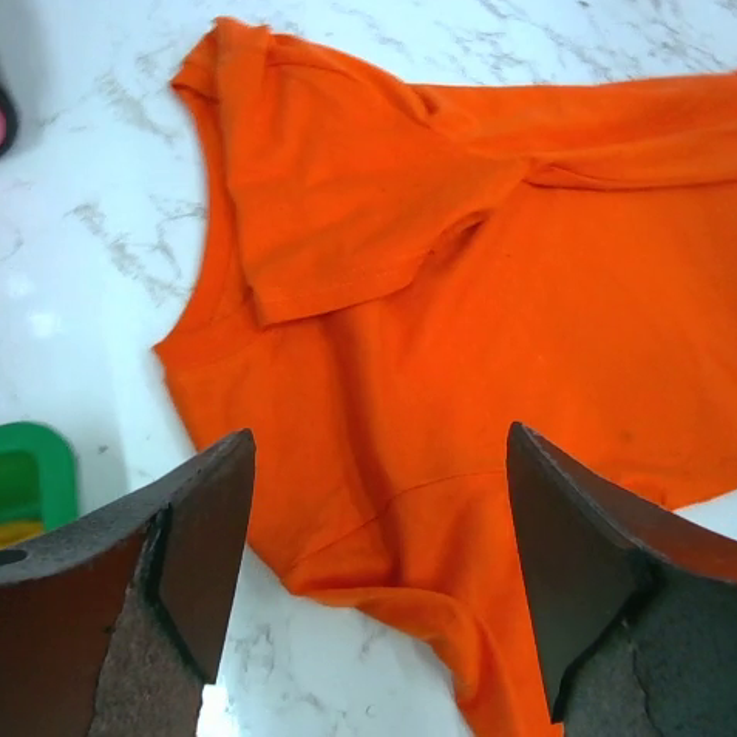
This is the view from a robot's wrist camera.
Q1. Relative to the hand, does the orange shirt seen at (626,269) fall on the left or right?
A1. right

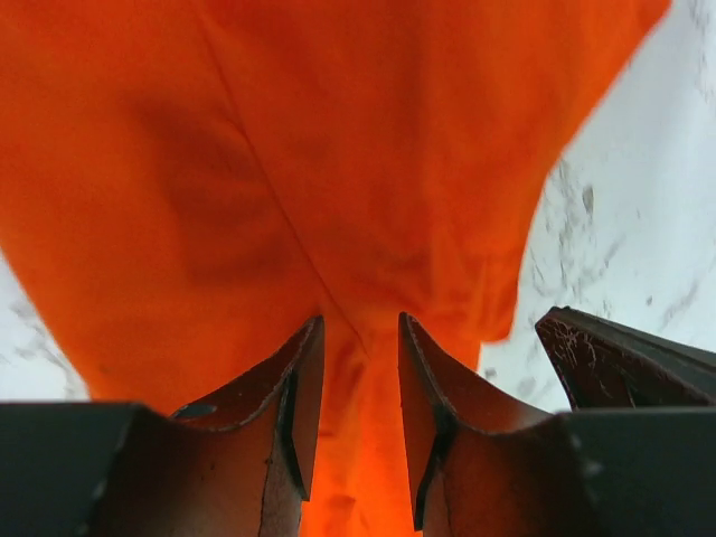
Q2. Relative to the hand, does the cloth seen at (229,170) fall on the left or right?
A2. left

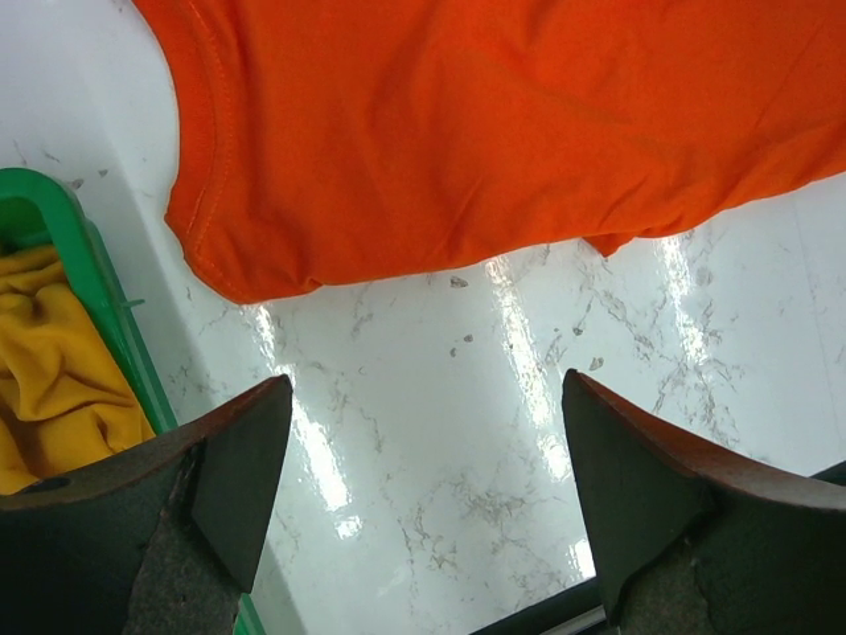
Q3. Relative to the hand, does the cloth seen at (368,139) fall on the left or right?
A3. left

